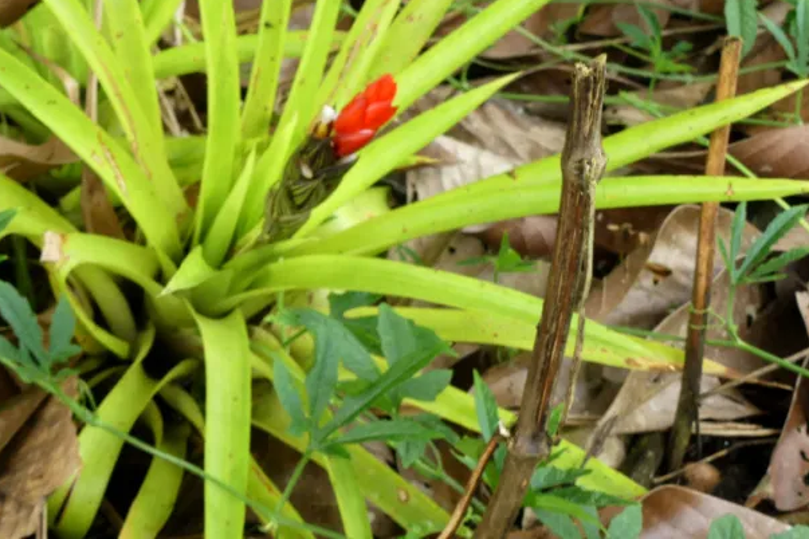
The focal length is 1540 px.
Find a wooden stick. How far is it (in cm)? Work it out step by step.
Pixel: (703, 268)
Endpoints: (675, 469), (731, 39)
Size in the image = sqrt((731 - 675)^2 + (469 - 39)^2) = 434 px
Physical size: about 24.7 cm
Distance from the camera = focal length * physical size / size in the image = 1540 * 24.7 / 434 = 87.6 cm
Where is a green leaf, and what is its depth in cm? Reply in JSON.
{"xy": [16, 317], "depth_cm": 75.3}
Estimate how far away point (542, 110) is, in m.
1.12
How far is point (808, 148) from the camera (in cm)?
102.3
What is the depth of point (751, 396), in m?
0.97
